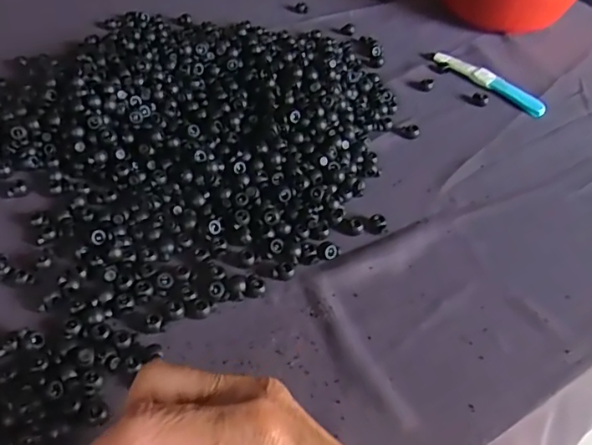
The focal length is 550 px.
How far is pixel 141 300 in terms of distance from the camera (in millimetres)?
413

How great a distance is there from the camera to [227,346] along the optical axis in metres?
0.402

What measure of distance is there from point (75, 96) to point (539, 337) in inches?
17.77

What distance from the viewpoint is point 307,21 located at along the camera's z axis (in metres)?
0.720

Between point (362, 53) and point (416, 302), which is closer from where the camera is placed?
point (416, 302)

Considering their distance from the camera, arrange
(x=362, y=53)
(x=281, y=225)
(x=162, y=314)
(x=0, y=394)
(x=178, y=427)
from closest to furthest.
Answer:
1. (x=178, y=427)
2. (x=0, y=394)
3. (x=162, y=314)
4. (x=281, y=225)
5. (x=362, y=53)

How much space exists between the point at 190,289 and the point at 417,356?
0.587ft

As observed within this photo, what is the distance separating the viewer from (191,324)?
0.409 m

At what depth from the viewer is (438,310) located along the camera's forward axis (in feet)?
1.462

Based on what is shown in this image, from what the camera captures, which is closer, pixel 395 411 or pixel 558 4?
pixel 395 411

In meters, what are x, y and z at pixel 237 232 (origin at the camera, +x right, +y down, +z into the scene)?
(-0.048, 0.009, 0.459)

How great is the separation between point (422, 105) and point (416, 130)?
56 mm

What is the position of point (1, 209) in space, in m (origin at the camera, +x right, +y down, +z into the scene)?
(-0.247, -0.011, 0.462)

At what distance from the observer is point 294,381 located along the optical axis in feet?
1.276

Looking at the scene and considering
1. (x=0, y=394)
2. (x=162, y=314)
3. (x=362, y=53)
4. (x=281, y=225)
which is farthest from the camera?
(x=362, y=53)

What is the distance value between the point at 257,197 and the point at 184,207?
6.3 centimetres

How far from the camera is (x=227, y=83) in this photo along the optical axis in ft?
1.881

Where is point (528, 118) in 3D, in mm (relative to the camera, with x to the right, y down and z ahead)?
(258, -116, 613)

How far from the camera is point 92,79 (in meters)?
0.520

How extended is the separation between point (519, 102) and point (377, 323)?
0.346 metres

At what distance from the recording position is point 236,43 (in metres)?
0.602

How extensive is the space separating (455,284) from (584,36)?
46.9 cm

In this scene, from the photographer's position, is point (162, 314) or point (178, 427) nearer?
point (178, 427)
